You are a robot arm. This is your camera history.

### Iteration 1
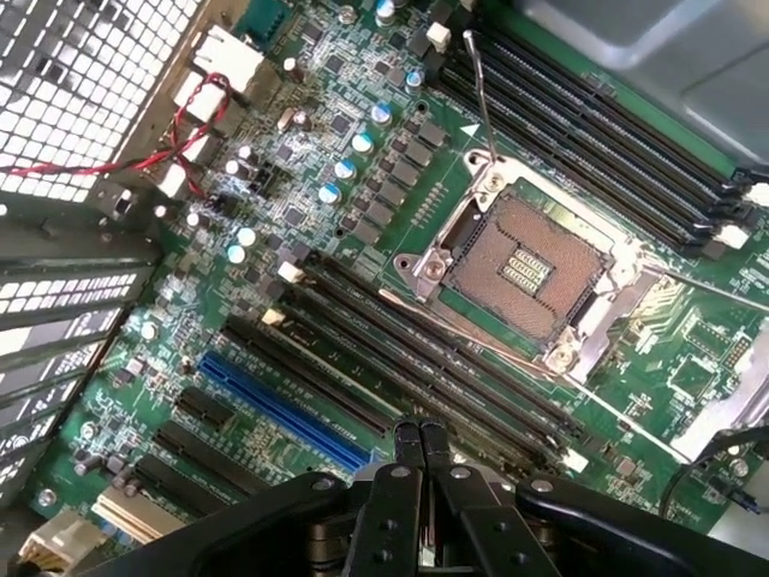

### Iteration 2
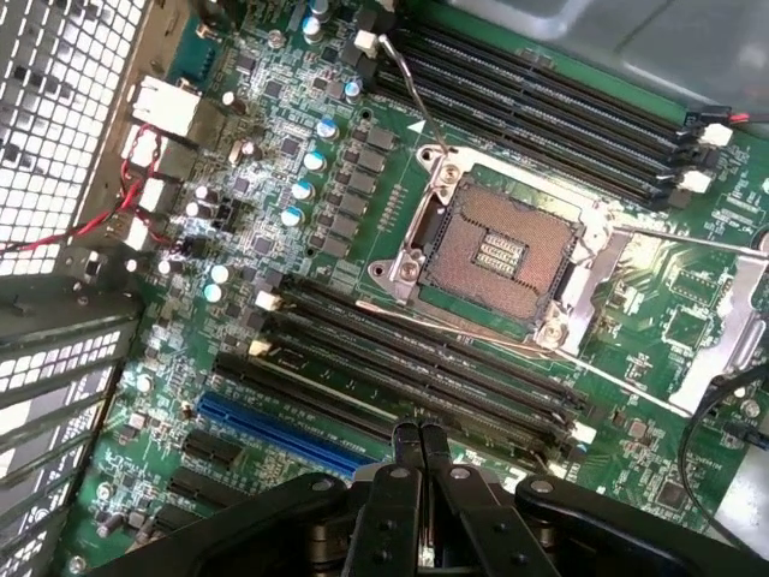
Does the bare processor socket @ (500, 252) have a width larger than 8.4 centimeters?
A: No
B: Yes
A
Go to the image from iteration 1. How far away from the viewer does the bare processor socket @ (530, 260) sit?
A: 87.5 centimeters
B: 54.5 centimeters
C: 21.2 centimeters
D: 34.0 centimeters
C
